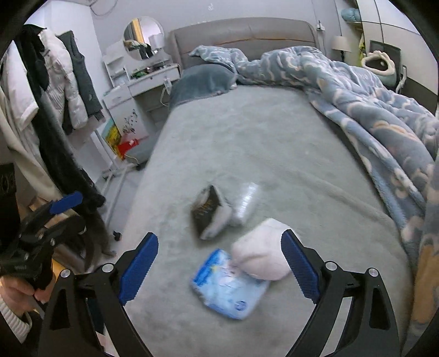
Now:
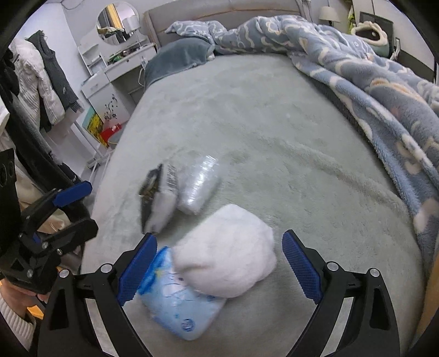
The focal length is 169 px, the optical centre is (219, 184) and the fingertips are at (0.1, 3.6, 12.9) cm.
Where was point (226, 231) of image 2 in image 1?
[274, 234]
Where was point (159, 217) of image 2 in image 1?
[216, 226]
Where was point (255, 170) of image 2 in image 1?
[283, 195]
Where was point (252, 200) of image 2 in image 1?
[282, 217]
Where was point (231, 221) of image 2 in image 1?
[275, 228]
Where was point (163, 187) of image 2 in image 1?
[223, 203]
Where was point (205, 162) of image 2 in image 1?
[250, 186]
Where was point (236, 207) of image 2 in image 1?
[275, 220]
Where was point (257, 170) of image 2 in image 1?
[284, 195]
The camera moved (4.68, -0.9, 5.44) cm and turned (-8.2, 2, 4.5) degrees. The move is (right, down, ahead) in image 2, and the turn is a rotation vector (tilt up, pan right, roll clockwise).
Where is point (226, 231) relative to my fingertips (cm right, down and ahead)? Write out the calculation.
In image 1: (274, 234)
Lens distortion: too large to triangulate
Depth: about 10.4 cm
Right of the camera = (x - centre x) * depth / focal length = (226 - 219) * 10.4 / 169 = 0.4 cm
Down from the camera = (y - centre y) * depth / focal length = (231 - 184) * 10.4 / 169 = 2.9 cm
Offset = (right, down, depth) - fingertips = (0.4, 2.9, 10.4) - (0.1, 3.6, 12.9) = (0.3, -0.7, -2.5) cm
Between the fingers? maybe
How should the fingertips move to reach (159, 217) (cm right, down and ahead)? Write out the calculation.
In image 1: (216, 226)
Lens distortion: small
Corrected for the turn = (216, 226) rotated by (8.2, -2, -4.5) degrees = (213, 201)
Shift in x = 213 - 159 = 54 px
Pixels from centre = 213 - 219 = -6 px
Depth = (focal length * move right - pixels from centre * move ahead) / shift = (169 * 4.68 - (-6) * 5.44) / 54 = (790.92 - (-32.64)) / 54 = 823.56 / 54 = 15.3 cm
Right of the camera: about -5.7 cm
Down from the camera: about 3.1 cm
Offset = (right, down, depth) - fingertips = (-5.7, 3.1, 15.3) - (0.1, 3.6, 12.9) = (-5.8, -0.5, 2.4) cm
Between the fingers? no
